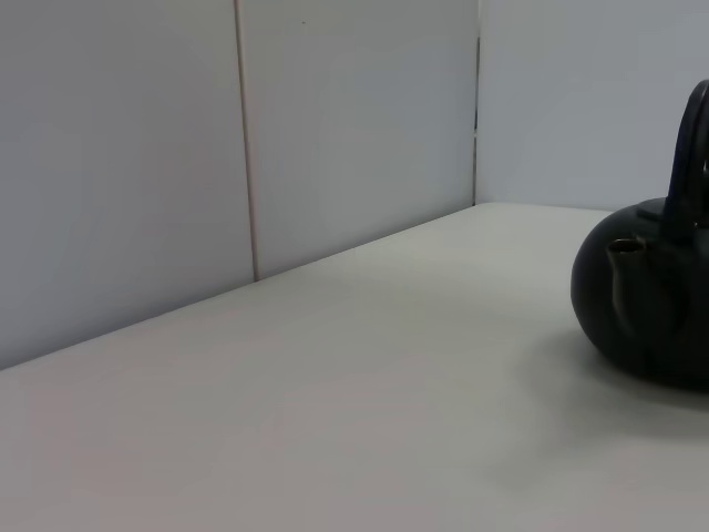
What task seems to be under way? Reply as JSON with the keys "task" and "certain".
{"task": "unclear, possibly something involving the black kettle-like object", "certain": false}
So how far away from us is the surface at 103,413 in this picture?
roughly 35.5 cm
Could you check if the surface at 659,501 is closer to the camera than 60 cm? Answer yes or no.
yes
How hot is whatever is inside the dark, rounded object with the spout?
I can't tell its temperature from a photo.
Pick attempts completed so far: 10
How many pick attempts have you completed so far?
I have completed 10 pick attempts so far.
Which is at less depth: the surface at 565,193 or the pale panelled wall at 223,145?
the pale panelled wall at 223,145
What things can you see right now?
I can see a black teapot or kettle with a spout and handle, a white surface, and pale wall panels.
